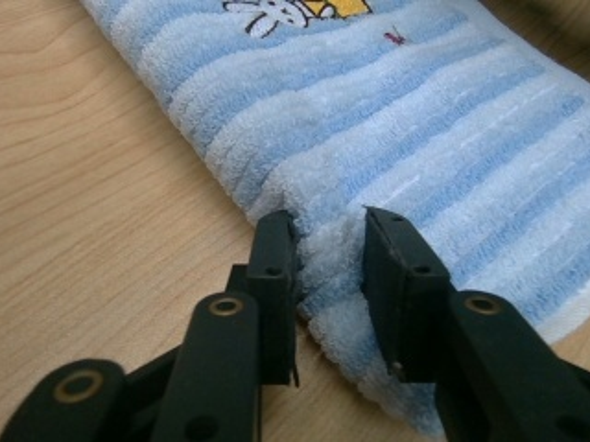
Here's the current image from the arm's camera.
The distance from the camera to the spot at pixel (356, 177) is 4 inches.
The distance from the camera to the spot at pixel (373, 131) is 4 inches.
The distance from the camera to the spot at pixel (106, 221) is 4 inches.
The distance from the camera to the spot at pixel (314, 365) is 4 inches.
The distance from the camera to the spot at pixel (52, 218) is 4 inches.
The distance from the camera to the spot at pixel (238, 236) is 5 inches.
